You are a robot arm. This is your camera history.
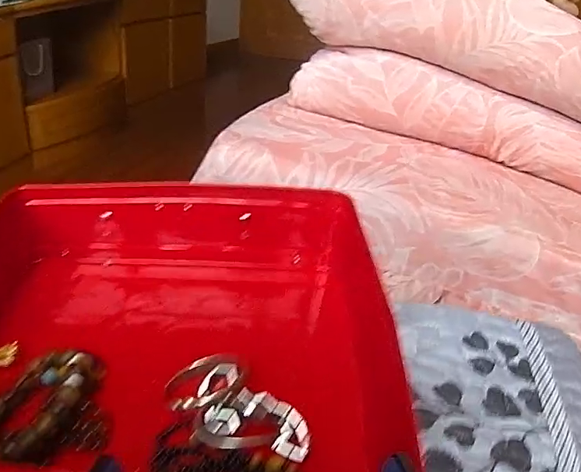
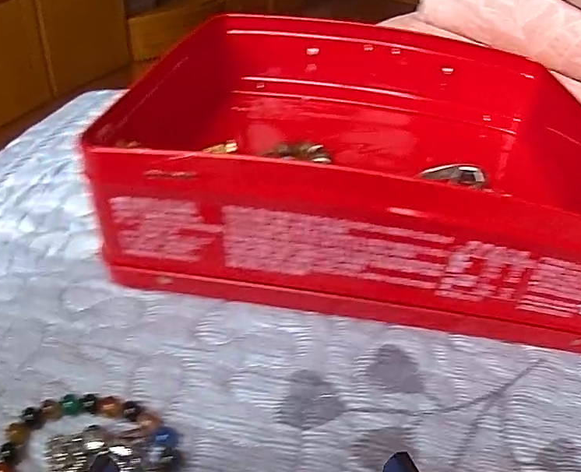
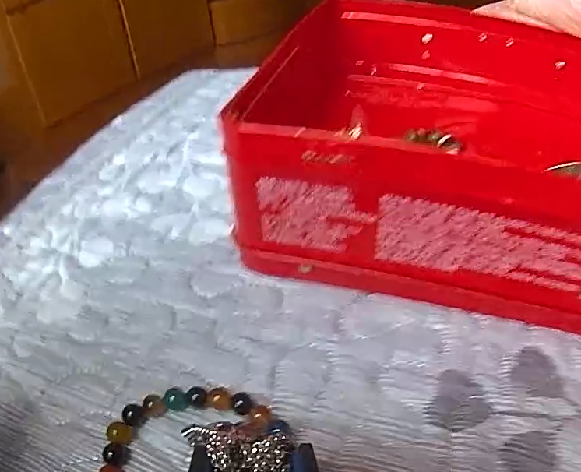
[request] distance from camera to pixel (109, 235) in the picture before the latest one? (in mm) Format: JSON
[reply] {"answer_mm": 181}
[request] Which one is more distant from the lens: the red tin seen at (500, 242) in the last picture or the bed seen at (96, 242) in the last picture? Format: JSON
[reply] {"answer": "bed"}
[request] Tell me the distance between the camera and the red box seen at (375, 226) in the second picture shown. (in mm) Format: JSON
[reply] {"answer_mm": 161}
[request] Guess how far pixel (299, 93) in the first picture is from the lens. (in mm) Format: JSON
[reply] {"answer_mm": 852}
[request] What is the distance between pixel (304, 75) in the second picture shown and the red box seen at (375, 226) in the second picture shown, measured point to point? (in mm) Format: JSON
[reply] {"answer_mm": 226}
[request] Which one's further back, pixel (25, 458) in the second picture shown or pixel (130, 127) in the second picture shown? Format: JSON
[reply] {"answer": "pixel (130, 127) in the second picture shown"}
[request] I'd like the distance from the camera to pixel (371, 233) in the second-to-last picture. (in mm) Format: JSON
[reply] {"answer_mm": 163}
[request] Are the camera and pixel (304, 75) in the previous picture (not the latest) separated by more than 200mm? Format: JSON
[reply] {"answer": true}
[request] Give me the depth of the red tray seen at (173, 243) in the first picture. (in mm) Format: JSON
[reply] {"answer_mm": 340}
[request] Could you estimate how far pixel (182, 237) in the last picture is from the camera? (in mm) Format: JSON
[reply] {"answer_mm": 220}
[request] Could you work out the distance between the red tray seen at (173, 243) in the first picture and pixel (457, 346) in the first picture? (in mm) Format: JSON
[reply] {"answer_mm": 211}
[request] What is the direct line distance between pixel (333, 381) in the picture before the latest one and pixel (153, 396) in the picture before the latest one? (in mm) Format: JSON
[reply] {"answer_mm": 65}
